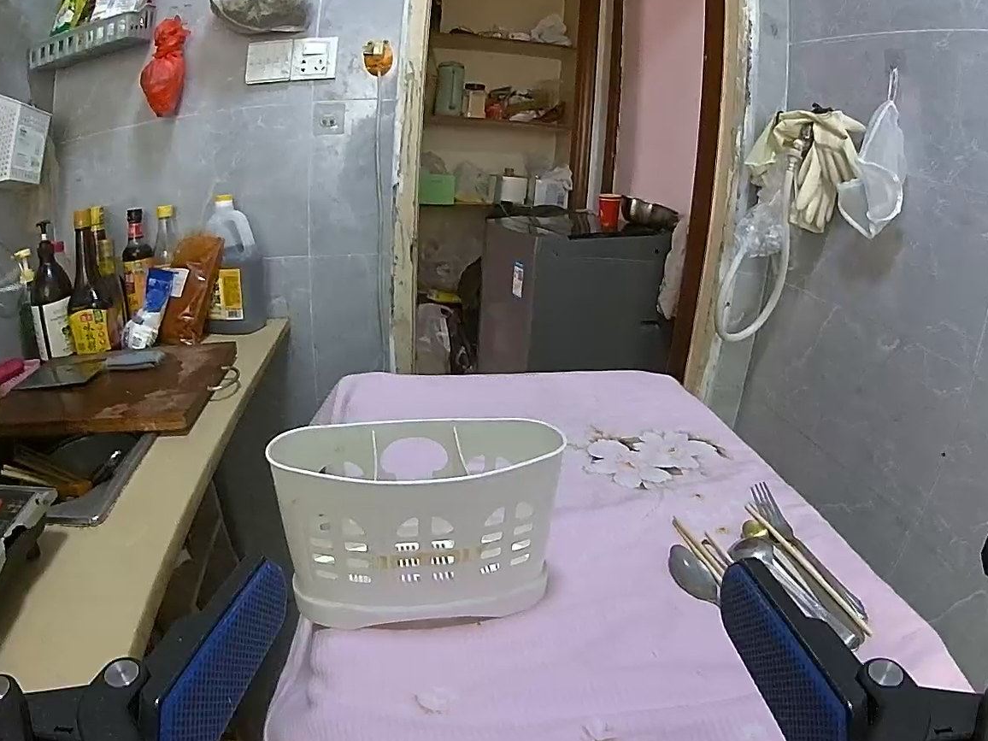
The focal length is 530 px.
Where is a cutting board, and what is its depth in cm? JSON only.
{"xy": [120, 397], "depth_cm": 53.9}
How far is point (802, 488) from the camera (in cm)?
102.8
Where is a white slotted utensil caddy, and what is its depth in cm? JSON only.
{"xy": [419, 526], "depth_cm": 30.2}
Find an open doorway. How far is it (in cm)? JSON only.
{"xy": [564, 158], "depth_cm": 216.3}
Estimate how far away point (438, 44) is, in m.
1.848
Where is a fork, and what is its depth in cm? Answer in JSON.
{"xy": [769, 504], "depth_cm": 48.4}
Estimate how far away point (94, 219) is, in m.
0.714
